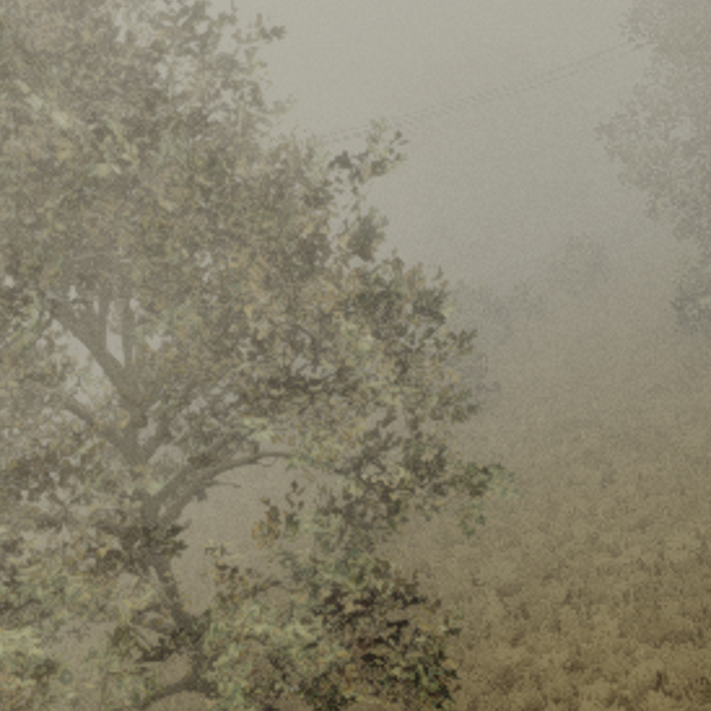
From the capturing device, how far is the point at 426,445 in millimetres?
14889

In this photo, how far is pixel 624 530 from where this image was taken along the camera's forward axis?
19.0 metres

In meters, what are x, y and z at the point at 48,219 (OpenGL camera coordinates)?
(-3.43, 1.52, -9.38)

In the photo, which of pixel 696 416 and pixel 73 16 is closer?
pixel 73 16

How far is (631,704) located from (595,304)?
27.5m

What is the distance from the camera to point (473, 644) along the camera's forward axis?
1661cm

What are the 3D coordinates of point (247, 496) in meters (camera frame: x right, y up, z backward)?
(-3.49, -4.65, -27.15)

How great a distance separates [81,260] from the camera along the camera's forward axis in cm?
1310

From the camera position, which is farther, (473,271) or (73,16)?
(473,271)

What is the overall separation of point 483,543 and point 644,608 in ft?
14.9

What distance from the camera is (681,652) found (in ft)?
46.9

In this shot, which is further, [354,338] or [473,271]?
[473,271]

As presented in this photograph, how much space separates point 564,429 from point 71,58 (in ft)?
63.9

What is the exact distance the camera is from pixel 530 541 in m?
19.4

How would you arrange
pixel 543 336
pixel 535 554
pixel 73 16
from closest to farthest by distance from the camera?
pixel 73 16
pixel 535 554
pixel 543 336

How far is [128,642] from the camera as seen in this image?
442 inches

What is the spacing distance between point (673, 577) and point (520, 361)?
679 inches

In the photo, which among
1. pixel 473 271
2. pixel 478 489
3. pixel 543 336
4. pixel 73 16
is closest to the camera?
pixel 73 16
